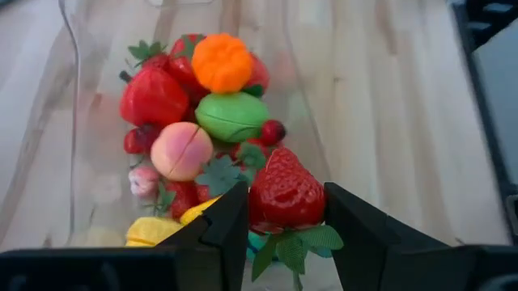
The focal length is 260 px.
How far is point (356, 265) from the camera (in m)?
0.074
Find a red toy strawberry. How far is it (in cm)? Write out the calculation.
Pixel: (155, 99)
Endpoints: (143, 124), (168, 75)
Span in pixels = √((168 − 143)² + (124 − 75)²) = 55 px
Real span ≈ 5.2 cm
Distance = focal length × real span ÷ span in pixels = 260 × 5.2 ÷ 55 = 24.6 cm
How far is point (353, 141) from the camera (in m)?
0.292
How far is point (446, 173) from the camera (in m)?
0.290
